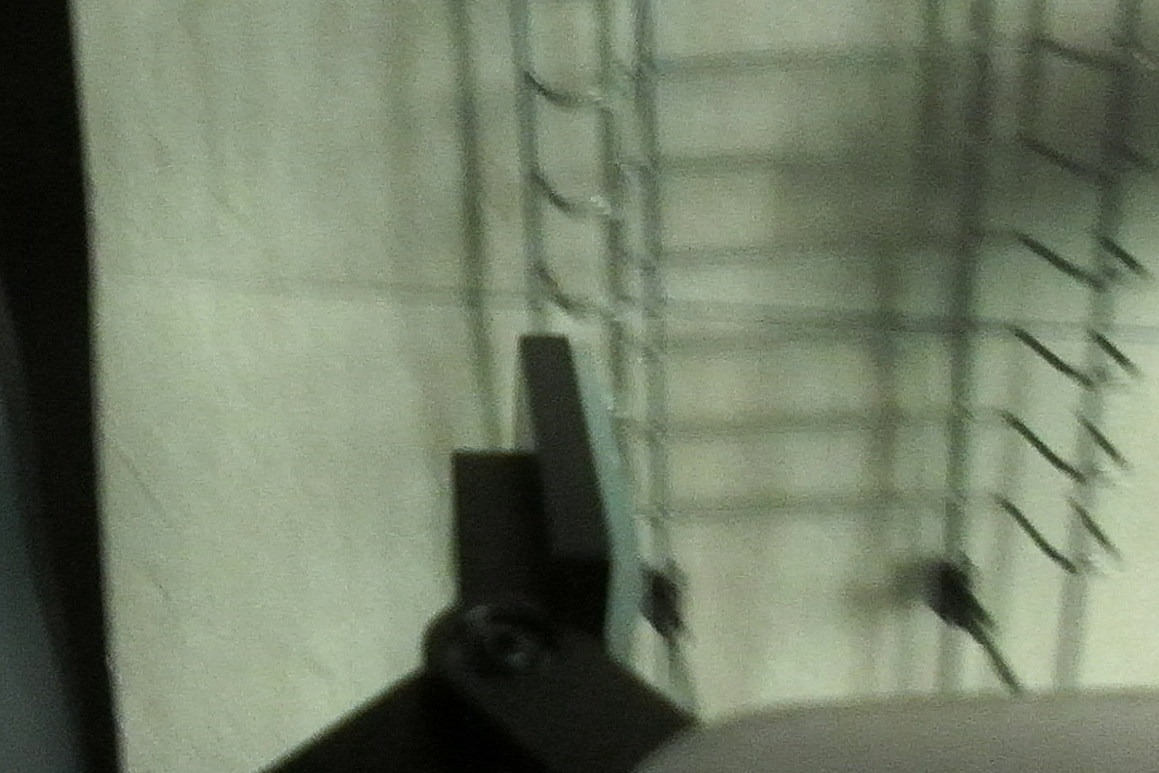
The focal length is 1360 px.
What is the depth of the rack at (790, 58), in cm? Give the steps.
True size: about 17.2 cm
Edge pixels: (523, 204), (1129, 204)
Apparent size = 1129 - 523 = 606 px
Depth = focal length * true size / apparent size = 1360 * 17.2 / 606 = 38.6 cm
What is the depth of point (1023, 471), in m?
0.42
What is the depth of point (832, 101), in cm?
38.2
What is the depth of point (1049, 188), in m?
0.39
